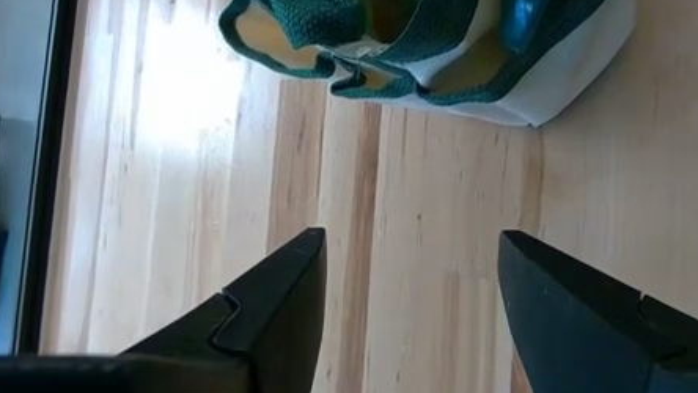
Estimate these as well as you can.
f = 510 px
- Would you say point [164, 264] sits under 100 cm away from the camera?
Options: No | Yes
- Yes
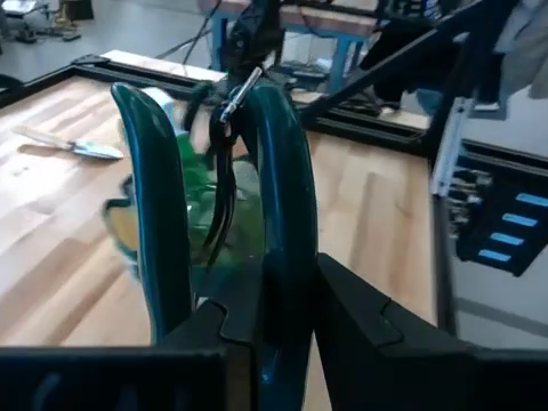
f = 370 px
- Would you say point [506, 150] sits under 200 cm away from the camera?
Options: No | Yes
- Yes
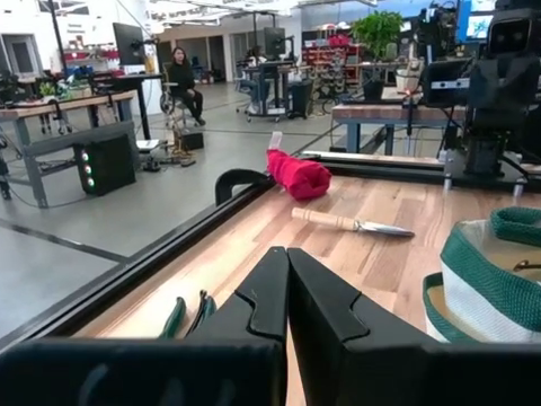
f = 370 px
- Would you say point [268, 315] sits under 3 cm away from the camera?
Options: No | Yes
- No
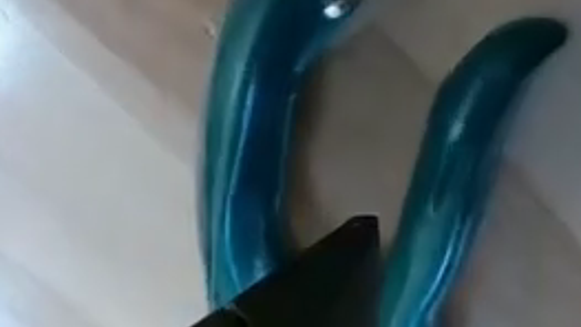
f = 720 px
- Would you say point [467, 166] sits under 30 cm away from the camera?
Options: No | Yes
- Yes
